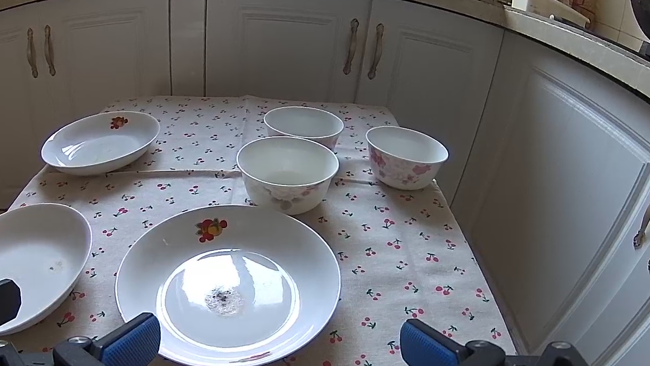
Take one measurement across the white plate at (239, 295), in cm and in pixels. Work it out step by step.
Actual size ≈ 17.8 cm
Edge pixels: (116, 287), (340, 287)
Size in the image = 340 − 116 = 224 px
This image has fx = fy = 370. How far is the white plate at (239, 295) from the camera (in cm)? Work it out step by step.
Distance from the camera = focal length × actual size ÷ size in the image = 370 × 17.8 ÷ 224 = 29.4 cm
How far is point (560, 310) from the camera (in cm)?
60.2
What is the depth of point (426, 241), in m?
0.388
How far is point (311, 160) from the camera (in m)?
0.435
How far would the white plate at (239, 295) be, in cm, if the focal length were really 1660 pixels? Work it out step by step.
Distance from the camera = focal length × actual size ÷ size in the image = 1660 × 17.8 ÷ 224 = 131.9 cm
